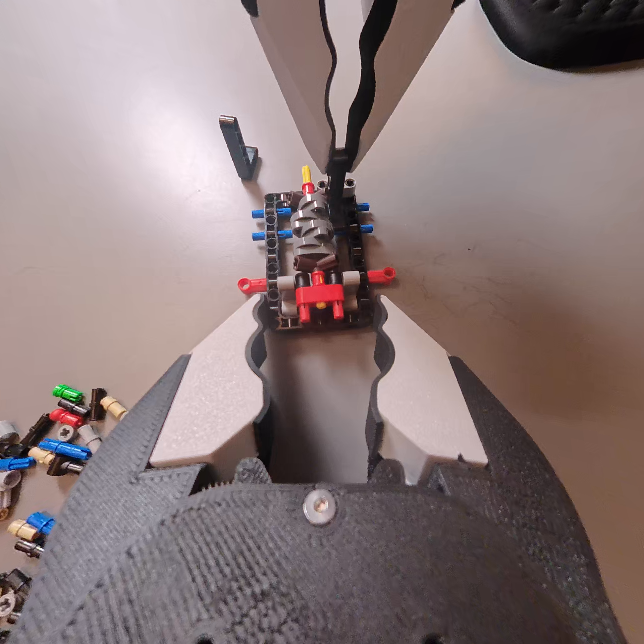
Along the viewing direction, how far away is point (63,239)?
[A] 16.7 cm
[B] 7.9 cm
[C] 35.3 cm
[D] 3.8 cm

A

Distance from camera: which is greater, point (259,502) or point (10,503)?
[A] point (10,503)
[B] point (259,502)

A

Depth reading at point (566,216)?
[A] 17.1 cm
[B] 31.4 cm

A

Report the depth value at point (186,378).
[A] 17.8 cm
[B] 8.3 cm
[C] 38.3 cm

B

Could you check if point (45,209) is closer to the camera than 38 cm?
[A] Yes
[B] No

A

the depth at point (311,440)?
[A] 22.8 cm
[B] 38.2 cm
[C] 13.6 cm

C

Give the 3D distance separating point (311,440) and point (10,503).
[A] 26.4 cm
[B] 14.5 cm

B

